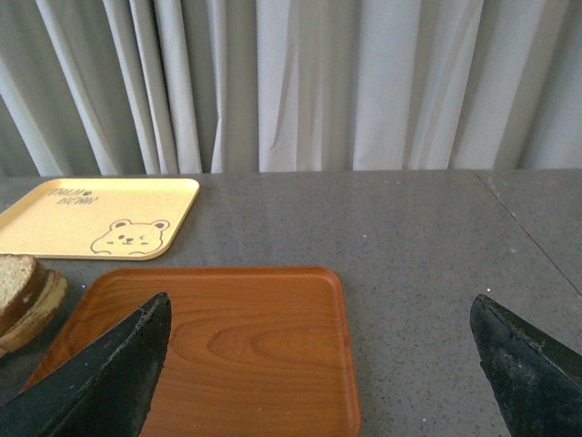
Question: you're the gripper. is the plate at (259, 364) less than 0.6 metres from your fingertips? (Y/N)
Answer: Y

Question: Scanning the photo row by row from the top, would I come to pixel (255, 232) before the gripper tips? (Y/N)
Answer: Y

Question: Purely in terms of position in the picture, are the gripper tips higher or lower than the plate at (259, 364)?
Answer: higher

